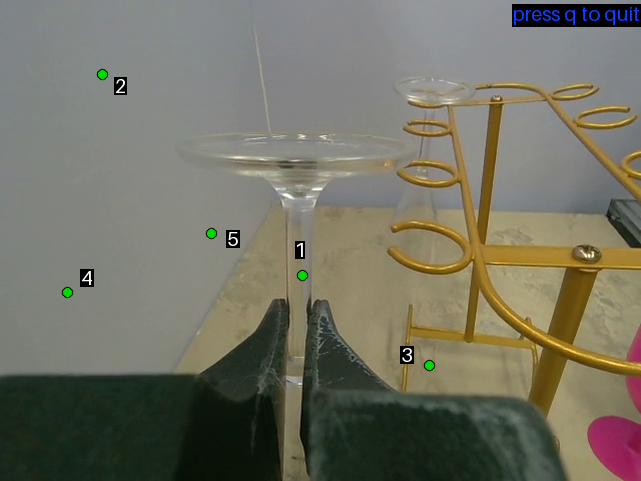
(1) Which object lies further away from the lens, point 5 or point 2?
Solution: Point 5
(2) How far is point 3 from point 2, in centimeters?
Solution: 50.9 centimeters
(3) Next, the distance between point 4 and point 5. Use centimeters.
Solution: 28.3 centimeters
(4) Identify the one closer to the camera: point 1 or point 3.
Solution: Point 1
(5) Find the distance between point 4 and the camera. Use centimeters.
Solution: 36.5 centimeters
